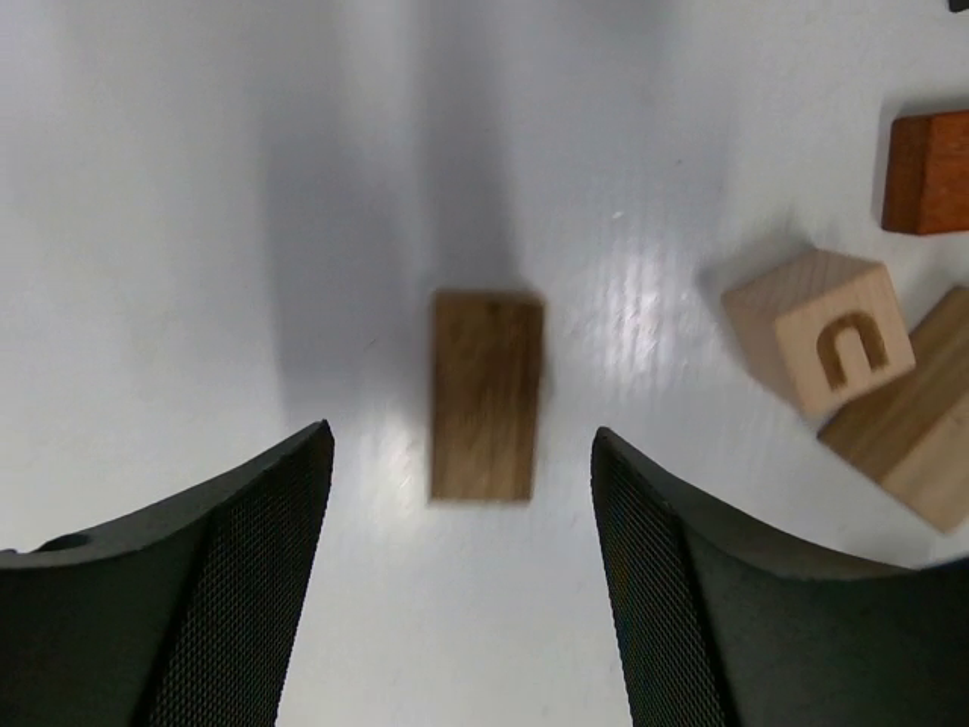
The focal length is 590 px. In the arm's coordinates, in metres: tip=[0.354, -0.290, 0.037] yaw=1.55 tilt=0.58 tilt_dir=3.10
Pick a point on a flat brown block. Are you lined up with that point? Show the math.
Flat brown block: pixel (485, 397)
Spot straight below the gripper: (460, 420)
Offset right in the picture: about 0.006 m
Offset up in the picture: about 0.006 m
Picture right, in the arm's axes = (cos(yaw), sin(yaw)) = (cos(1.55), sin(1.55)) = (0.021, 1.000)
Picture up, in the arm's axes = (-sin(yaw), cos(yaw)) = (-1.000, 0.021)
Move = offset right * picture right + offset up * picture up = 0.006 * (0.021, 1.000) + 0.006 * (-1.000, 0.021) = (-0.006, 0.006) m
Goal = tip + move = (0.354, -0.290) + (-0.006, 0.006) = (0.348, -0.284) m
Distance to move = sqrt((-0.006)^2 + 0.006^2) = 0.008 m
Lined up (within 0.02 m)? 0.008 < 0.02, so yes
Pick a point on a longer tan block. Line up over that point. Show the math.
Longer tan block: pixel (909, 433)
Spot straight below the gripper: (460, 420)
Offset right in the picture: about 0.119 m
Offset up in the picture: about -0.002 m
Picture right, in the arm's axes = (cos(yaw), sin(yaw)) = (cos(1.55), sin(1.55)) = (0.021, 1.000)
Picture up, in the arm's axes = (-sin(yaw), cos(yaw)) = (-1.000, 0.021)
Move = offset right * picture right + offset up * picture up = 0.119 * (0.021, 1.000) + (-0.002) * (-1.000, 0.021) = (0.004, 0.119) m
Goal = tip + move = (0.354, -0.290) + (0.004, 0.119) = (0.358, -0.171) m
Distance to move = sqrt(0.004^2 + 0.119^2) = 0.119 m
Lined up to begin with (within 0.02 m)? 0.119 >= 0.02, so no
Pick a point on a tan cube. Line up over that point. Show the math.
Tan cube: pixel (818, 329)
Spot straight below the gripper: (460, 420)
Offset right in the picture: about 0.085 m
Offset up in the picture: about 0.029 m
Picture right, in the arm's axes = (cos(yaw), sin(yaw)) = (cos(1.55), sin(1.55)) = (0.021, 1.000)
Picture up, in the arm's axes = (-sin(yaw), cos(yaw)) = (-1.000, 0.021)
Move = offset right * picture right + offset up * picture up = 0.085 * (0.021, 1.000) + 0.029 * (-1.000, 0.021) = (-0.027, 0.086) m
Goal = tip + move = (0.354, -0.290) + (-0.027, 0.086) = (0.327, -0.204) m
Distance to move = sqrt((-0.027)^2 + 0.086^2) = 0.090 m
Lined up to begin with (within 0.02 m)? 0.090 >= 0.02, so no
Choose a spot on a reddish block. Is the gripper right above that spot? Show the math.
Reddish block: pixel (928, 170)
Spot straight below the gripper: (460, 420)
Offset right in the picture: about 0.116 m
Offset up in the picture: about 0.065 m
Picture right, in the arm's axes = (cos(yaw), sin(yaw)) = (cos(1.55), sin(1.55)) = (0.021, 1.000)
Picture up, in the arm's axes = (-sin(yaw), cos(yaw)) = (-1.000, 0.021)
Move = offset right * picture right + offset up * picture up = 0.116 * (0.021, 1.000) + 0.065 * (-1.000, 0.021) = (-0.063, 0.117) m
Goal = tip + move = (0.354, -0.290) + (-0.063, 0.117) = (0.291, -0.173) m
Distance to move = sqrt((-0.063)^2 + 0.117^2) = 0.133 m
Lined up (within 0.02 m)? 0.133 >= 0.02, so no
